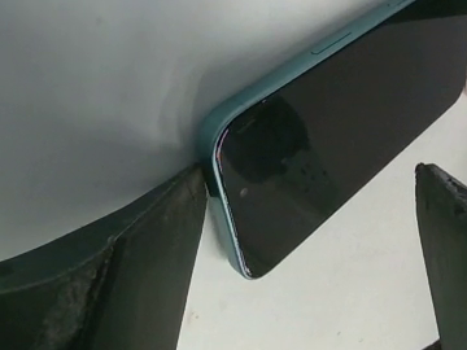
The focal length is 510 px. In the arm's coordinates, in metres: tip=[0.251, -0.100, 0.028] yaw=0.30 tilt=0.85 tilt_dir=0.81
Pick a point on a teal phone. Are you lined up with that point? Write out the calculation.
Teal phone: pixel (299, 141)
Where the gripper would land if lowered straight down: (276, 150)
Gap right in the picture ~ 0.010 m
Gap up in the picture ~ -0.001 m
Picture right, in the arm's axes = (cos(yaw), sin(yaw)) = (cos(0.30), sin(0.30)) = (0.955, 0.296)
Picture up, in the arm's axes = (-sin(yaw), cos(yaw)) = (-0.296, 0.955)
Move = gap right * picture right + gap up * picture up = 0.010 * (0.955, 0.296) + (-0.001) * (-0.296, 0.955) = (0.010, 0.002) m
Target = tip + move = (0.251, -0.100) + (0.010, 0.002) = (0.261, -0.098) m
Length of the move = sqrt(0.010**2 + 0.002**2) = 0.010 m
Lined up (within 0.02 m)? 0.010 < 0.02, so yes
